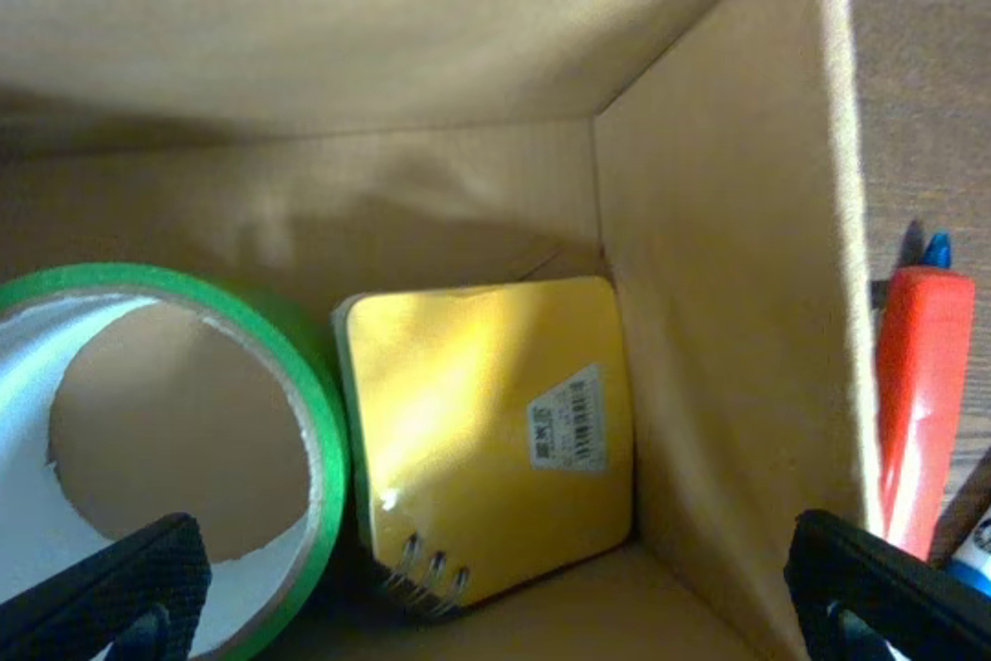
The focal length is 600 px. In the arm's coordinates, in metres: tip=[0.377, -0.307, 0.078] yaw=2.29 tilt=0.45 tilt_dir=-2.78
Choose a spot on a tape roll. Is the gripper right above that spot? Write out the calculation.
Tape roll: at (4, 355)
Where the gripper would land: (465, 460)
Gap right in the image ≈ -0.100 m
Gap up in the image ≈ 0.027 m
Image right, in the arm's axes = (cos(yaw), sin(yaw)) = (cos(2.29), sin(2.29)) = (-0.659, 0.752)
Image up, in the arm's axes = (-sin(yaw), cos(yaw)) = (-0.752, -0.659)
Move = gap right × image right + gap up × image up = -0.100 × (-0.659, 0.752) + 0.027 × (-0.752, -0.659) = (0.046, -0.093) m
Target = tip + move = (0.377, -0.307) + (0.046, -0.093) = (0.423, -0.400) m
Length of the move = √(0.046² + (-0.093)²) = 0.104 m
Lined up (within 0.02 m)? 0.104 ≥ 0.02, so no
